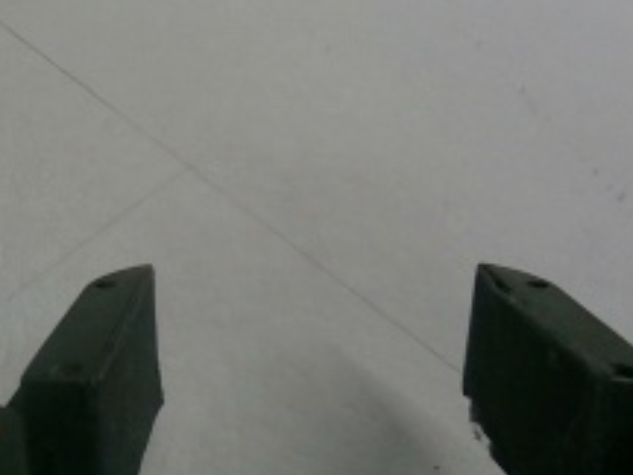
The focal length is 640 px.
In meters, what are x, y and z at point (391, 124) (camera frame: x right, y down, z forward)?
(0.019, -0.030, 0.175)

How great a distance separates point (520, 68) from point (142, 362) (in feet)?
0.503

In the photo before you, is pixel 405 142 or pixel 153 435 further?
pixel 405 142

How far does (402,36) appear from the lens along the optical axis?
7.82 inches

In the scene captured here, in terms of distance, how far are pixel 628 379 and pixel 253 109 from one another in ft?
0.406

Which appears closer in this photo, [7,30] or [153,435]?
[153,435]

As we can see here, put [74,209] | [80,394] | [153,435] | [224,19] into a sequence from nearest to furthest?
1. [80,394]
2. [153,435]
3. [74,209]
4. [224,19]

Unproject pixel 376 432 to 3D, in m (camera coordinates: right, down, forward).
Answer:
(0.011, 0.038, 0.122)

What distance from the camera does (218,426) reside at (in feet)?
0.386

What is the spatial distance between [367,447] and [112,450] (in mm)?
61

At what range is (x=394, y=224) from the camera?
15.4 centimetres

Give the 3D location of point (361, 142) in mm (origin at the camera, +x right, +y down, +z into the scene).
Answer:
(11, -24, 169)

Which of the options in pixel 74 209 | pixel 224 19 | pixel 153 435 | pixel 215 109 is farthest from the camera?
pixel 224 19

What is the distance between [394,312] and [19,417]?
8.9 centimetres

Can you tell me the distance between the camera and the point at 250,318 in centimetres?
13.3

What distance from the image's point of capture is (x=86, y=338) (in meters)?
0.074

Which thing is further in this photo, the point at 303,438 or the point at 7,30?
the point at 7,30

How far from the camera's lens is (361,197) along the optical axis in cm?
15.7

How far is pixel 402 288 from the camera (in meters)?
0.143

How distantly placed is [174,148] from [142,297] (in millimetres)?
77

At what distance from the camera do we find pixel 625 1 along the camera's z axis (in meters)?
0.227

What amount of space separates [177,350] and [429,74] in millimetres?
112

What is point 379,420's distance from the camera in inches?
4.87
